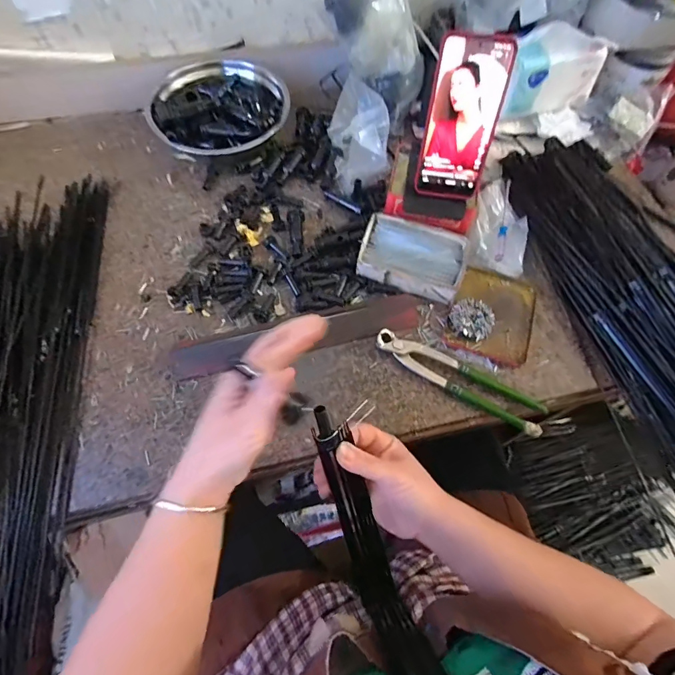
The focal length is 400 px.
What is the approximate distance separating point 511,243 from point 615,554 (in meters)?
0.952

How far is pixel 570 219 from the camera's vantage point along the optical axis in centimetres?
53.2

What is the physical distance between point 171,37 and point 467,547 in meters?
0.799

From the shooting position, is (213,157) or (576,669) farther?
(213,157)

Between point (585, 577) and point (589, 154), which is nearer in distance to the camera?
point (585, 577)

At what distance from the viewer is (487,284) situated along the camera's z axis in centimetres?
52.0

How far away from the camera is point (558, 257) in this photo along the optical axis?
52.6cm

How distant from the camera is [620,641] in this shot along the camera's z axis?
299mm

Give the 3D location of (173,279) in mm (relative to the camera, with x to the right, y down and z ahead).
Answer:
(-210, -74, 511)

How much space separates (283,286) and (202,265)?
113mm

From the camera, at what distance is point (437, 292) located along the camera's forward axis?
0.491m

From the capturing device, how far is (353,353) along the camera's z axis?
18.72 inches

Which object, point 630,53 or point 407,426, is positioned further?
point 630,53

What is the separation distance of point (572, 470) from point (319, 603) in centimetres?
84.3

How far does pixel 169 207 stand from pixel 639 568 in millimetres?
1333

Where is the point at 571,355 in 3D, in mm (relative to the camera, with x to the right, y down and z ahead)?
(285, 22, 485)

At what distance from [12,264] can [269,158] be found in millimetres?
358

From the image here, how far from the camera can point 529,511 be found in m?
0.985

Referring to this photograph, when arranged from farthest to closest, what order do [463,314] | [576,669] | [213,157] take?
[213,157], [463,314], [576,669]

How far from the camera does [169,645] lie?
10.30 inches

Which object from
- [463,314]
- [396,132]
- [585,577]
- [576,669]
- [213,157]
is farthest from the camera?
[396,132]

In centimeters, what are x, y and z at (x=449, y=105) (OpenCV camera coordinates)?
(12.6, -26.0, 44.9)

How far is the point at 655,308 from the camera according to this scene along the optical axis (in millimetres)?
469
